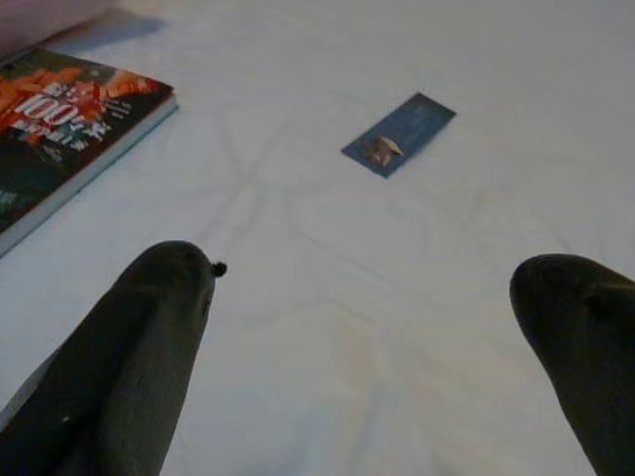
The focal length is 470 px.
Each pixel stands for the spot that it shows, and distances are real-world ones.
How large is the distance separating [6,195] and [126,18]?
272 mm

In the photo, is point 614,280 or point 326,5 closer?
point 614,280

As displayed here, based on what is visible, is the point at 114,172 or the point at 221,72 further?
the point at 221,72

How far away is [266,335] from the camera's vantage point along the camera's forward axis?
0.257 metres

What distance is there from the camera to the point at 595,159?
1.255 feet

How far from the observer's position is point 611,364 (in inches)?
2.78

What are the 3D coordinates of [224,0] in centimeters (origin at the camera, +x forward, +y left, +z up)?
(53.0, 10.4, 26.5)

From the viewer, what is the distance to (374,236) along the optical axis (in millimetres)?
308

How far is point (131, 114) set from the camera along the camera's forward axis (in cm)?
35.1

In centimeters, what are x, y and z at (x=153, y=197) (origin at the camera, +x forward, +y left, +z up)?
(32.0, 11.0, 2.7)

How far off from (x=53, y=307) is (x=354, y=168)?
0.697ft

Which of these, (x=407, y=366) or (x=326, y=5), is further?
(x=326, y=5)

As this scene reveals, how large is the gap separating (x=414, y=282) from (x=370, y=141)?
13.8 cm

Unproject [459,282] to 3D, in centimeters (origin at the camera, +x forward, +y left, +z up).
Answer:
(28.7, -8.6, -2.7)

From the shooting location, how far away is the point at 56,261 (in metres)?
0.283

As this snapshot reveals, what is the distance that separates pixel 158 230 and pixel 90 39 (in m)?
0.260

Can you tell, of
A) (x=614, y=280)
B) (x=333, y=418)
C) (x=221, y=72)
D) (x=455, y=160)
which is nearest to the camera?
(x=614, y=280)

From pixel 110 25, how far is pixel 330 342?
0.401m

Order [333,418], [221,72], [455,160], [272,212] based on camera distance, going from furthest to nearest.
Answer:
[221,72] → [455,160] → [272,212] → [333,418]

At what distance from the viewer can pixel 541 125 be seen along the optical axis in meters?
0.410

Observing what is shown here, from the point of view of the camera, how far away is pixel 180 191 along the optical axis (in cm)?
32.5

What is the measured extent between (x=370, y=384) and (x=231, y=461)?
75mm

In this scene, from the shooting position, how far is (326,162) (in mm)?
354
